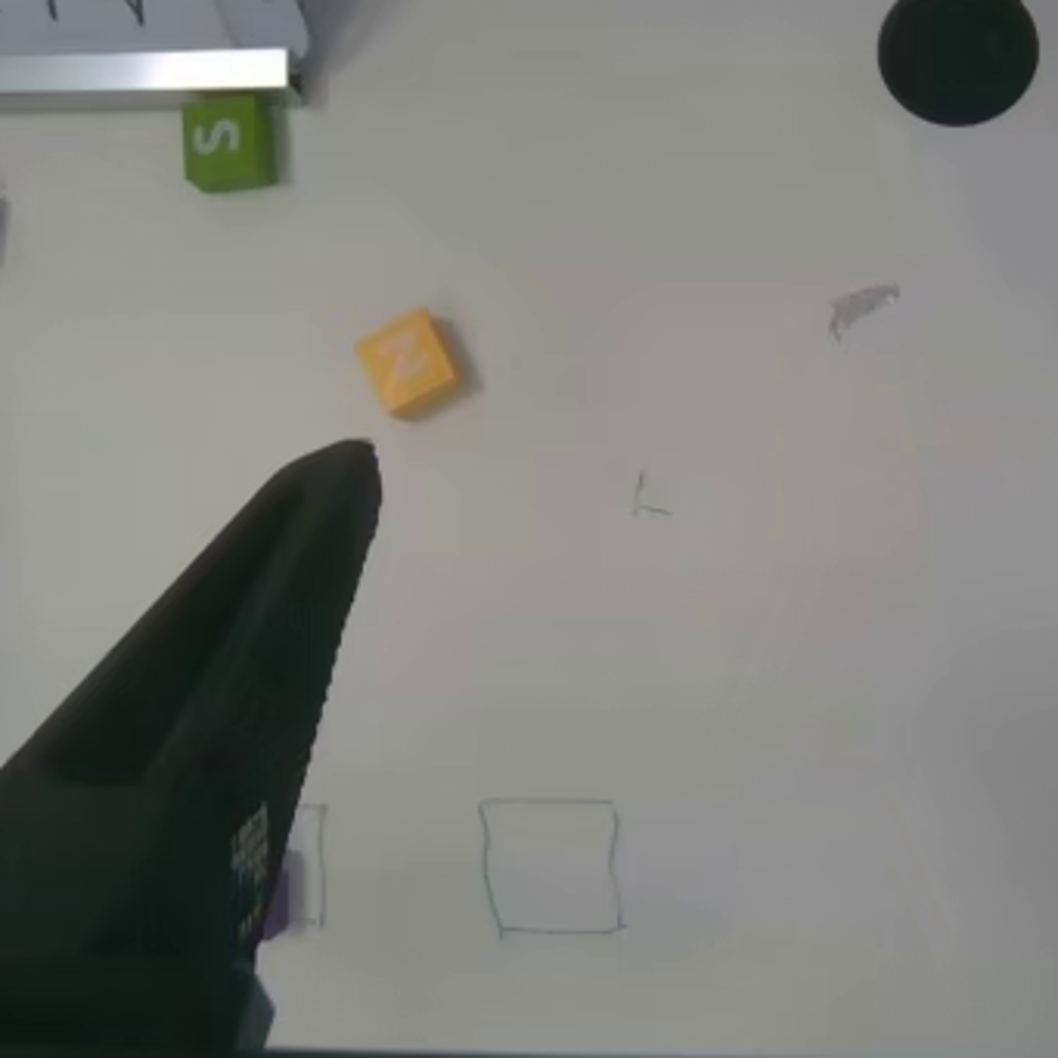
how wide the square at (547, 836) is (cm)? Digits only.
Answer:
4.8
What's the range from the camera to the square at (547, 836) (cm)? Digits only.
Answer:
36.6
